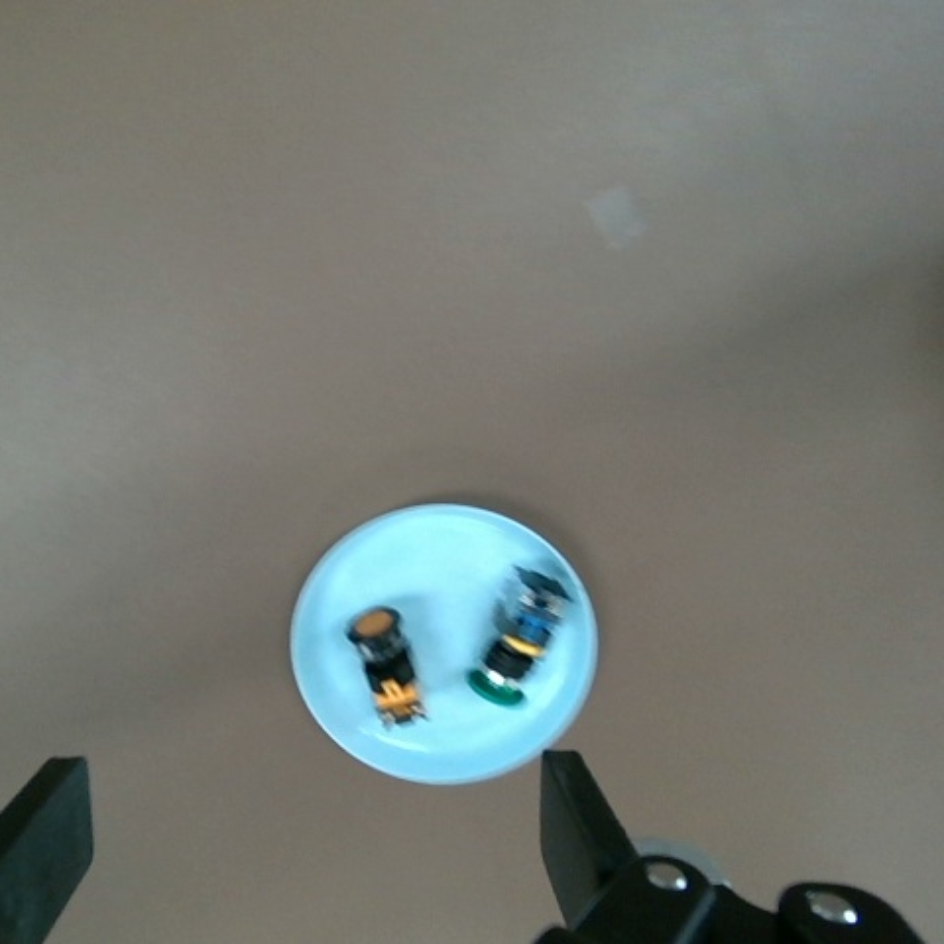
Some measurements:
Aligning the TCP with the blue plate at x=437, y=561 requires a shift to the right.
The approach depth from the fingertips to the blue plate is about 309 mm.
